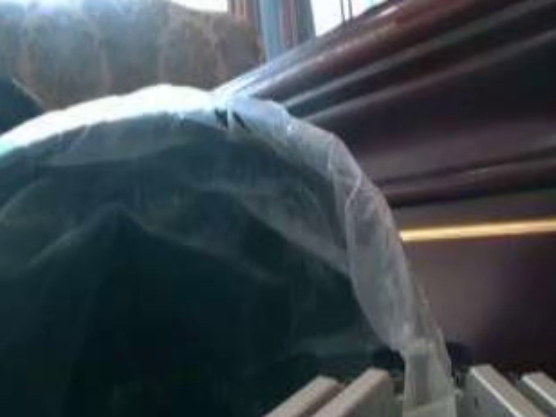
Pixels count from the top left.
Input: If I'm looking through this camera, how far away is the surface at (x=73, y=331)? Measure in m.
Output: 0.274m
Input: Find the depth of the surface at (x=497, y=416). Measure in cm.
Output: 16.8cm
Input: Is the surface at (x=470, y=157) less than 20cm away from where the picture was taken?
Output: No
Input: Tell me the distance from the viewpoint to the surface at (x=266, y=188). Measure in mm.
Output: 259mm
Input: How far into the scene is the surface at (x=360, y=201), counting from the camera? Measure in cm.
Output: 22.9cm
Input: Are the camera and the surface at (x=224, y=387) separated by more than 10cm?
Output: Yes
